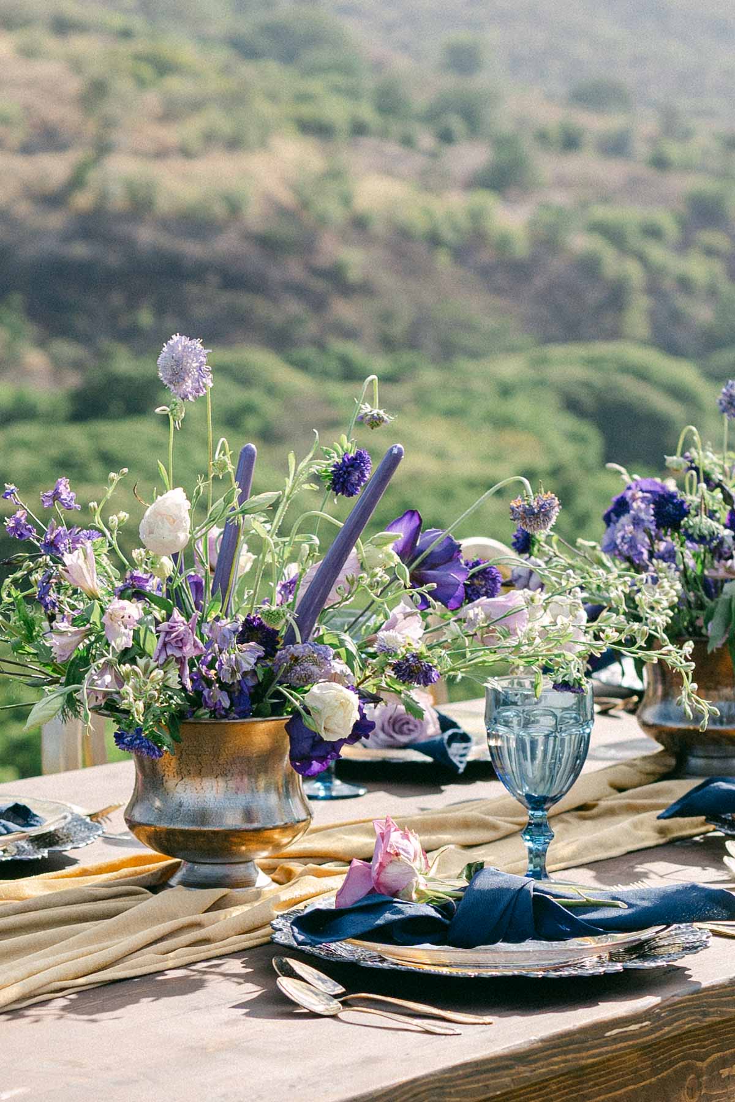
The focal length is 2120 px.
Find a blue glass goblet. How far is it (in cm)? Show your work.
Position in the image: (538, 749)
Opposite edges: (533, 679), (540, 880)
Span in pixels = √((540 - 533)² + (880 - 679)²) = 201 px
Physical span ≈ 16.9 cm
Distance from the camera = focal length × physical span / span in pixels = 2120 × 16.9 / 201 = 178.2 cm
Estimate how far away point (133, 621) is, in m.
1.692
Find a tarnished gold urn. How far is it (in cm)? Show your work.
Position in the image: (219, 801)
Opposite edges: (151, 848), (288, 753)
Span in pixels = √((288 - 151)² + (848 - 753)²) = 167 px
Physical span ≈ 13.7 cm
Distance from the camera = focal length × physical span / span in pixels = 2120 × 13.7 / 167 = 173.9 cm
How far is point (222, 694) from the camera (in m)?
1.706
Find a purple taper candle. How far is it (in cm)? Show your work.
Position in the image: (343, 545)
Opposite edges: (288, 644), (398, 444)
Span in pixels = √((398 - 288)² + (644 - 444)²) = 228 px
Physical span ≈ 19.3 cm
Distance from the camera = focal length × physical span / span in pixels = 2120 × 19.3 / 228 = 179.5 cm
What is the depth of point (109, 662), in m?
1.698
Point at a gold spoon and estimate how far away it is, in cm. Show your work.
Position in the image: (339, 990)
Opposite edges: (274, 965), (488, 1025)
Span in pixels = √((488 - 274)² + (1025 - 965)²) = 222 px
Physical span ≈ 16.7 cm
Distance from the camera = focal length × physical span / span in pixels = 2120 × 16.7 / 222 = 159.5 cm
